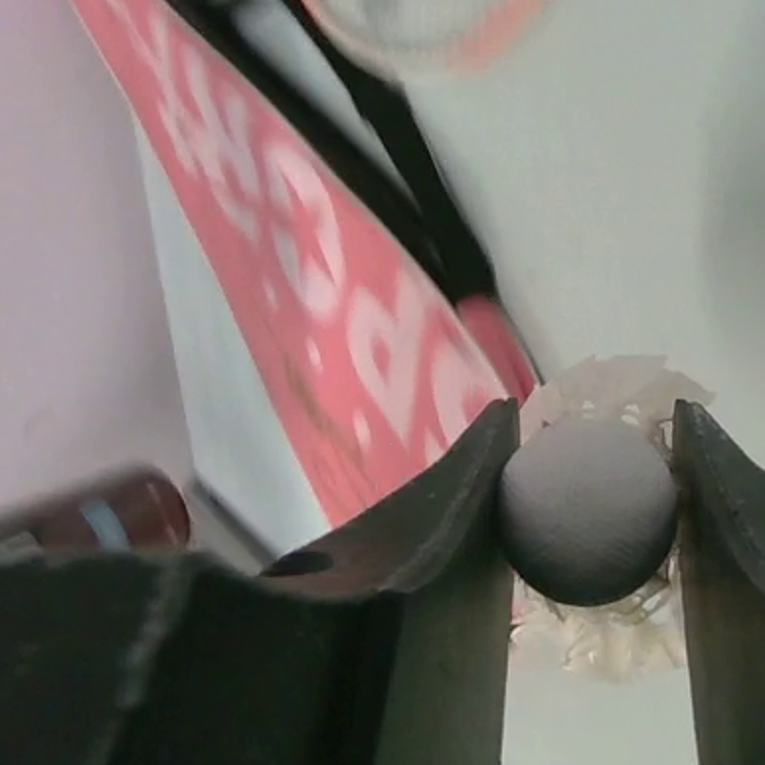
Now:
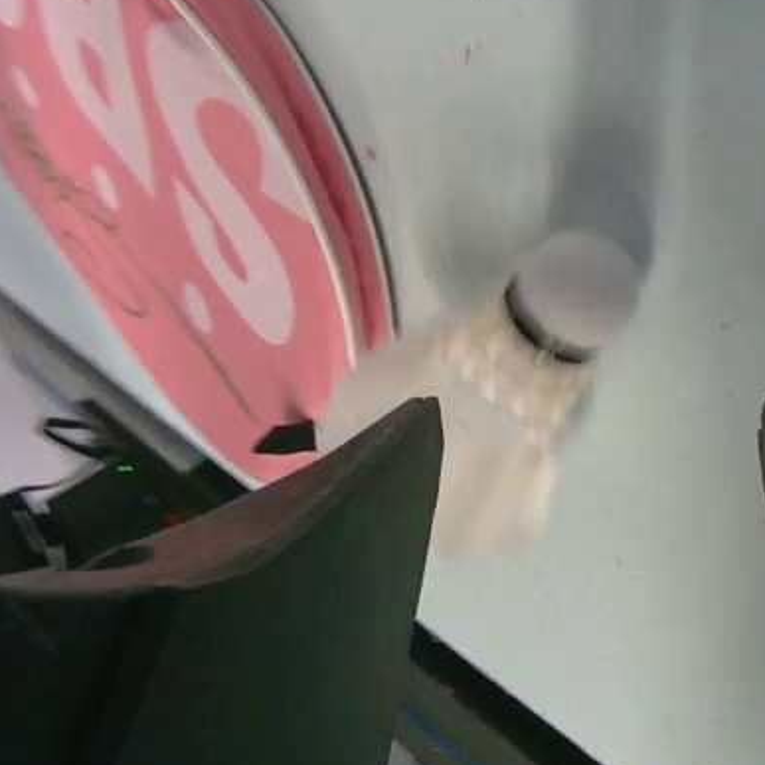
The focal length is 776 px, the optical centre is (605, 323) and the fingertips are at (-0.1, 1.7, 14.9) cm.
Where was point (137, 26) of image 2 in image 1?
[431, 341]
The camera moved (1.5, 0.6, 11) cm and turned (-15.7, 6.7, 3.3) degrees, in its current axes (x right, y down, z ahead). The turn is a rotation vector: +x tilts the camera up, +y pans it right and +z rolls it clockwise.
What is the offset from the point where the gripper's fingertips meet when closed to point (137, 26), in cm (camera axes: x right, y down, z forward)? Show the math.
In image 1: (431, 341)
Lens distortion: small
With the camera's turn undone = (431, 341) rotated by (15.7, -6.7, -3.3) degrees = (320, 134)
Shift in x = 320 − 137 = 183 px
Pixels from centre = 320 − 605 = -285 px
Depth = (focal length × move right − pixels from centre × move ahead) ÷ shift = (776 × 1.5 − (-285) × 11) ÷ 183 = (1164 − (-3135)) ÷ 183 = 4299 ÷ 183 = 23.5 cm
Right of the camera ≈ -14.4 cm
Down from the camera ≈ -9.1 cm
Offset = (right, down, depth) − fingertips = (-14.4, -9.1, 23.5) − (-0.1, 1.7, 14.9) = (-14.3, -10.8, 8.6) cm
Between the fingers? no
